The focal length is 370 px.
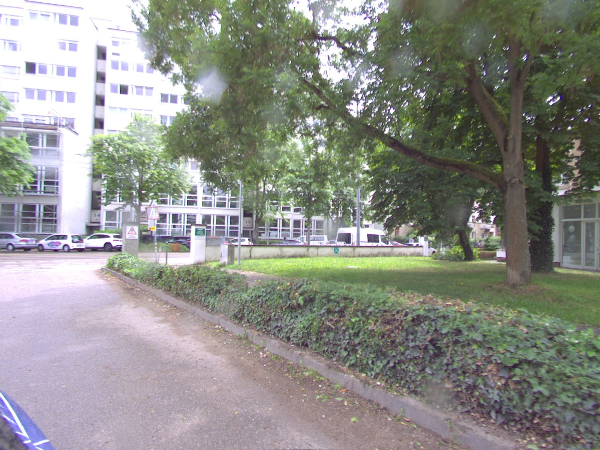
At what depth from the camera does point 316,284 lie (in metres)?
10.3

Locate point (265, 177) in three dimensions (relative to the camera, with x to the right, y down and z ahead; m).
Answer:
(-1.28, -1.73, 14.11)

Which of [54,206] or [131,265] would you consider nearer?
[131,265]

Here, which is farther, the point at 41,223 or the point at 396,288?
the point at 41,223

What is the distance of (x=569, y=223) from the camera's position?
2088 cm

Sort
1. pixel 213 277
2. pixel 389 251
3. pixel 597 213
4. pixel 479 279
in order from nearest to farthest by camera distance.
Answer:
pixel 213 277 < pixel 479 279 < pixel 597 213 < pixel 389 251

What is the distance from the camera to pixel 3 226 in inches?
1466

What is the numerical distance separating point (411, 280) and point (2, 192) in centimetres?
3338

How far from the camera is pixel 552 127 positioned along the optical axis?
39.4 ft

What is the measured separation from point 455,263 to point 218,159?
15.4 metres

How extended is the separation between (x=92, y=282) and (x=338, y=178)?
9.04 m

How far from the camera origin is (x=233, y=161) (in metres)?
11.7

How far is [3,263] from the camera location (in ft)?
64.7

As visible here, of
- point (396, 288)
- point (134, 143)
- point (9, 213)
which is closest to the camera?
point (396, 288)

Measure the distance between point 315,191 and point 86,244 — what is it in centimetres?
2138

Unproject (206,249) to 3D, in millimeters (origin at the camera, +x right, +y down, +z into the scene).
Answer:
(-4501, 1168, 18129)

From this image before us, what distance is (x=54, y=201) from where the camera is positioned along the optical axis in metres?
37.6

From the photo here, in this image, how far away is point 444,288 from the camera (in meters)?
8.93

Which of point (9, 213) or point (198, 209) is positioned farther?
point (198, 209)

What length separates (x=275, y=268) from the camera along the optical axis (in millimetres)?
14585

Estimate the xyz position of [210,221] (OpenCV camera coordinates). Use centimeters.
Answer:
(-1158, -50, 4897)

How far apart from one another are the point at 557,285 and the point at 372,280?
179 inches

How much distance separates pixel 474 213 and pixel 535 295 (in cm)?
587
